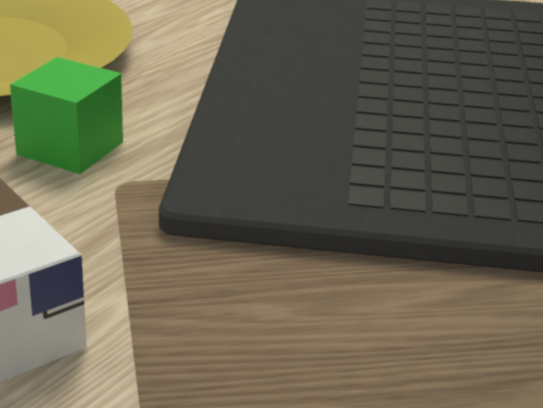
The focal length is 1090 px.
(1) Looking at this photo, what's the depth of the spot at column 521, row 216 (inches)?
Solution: around 19.3 inches
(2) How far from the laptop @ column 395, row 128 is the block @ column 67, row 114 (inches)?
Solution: around 6.6 inches
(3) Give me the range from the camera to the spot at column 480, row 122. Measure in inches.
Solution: around 22.5 inches
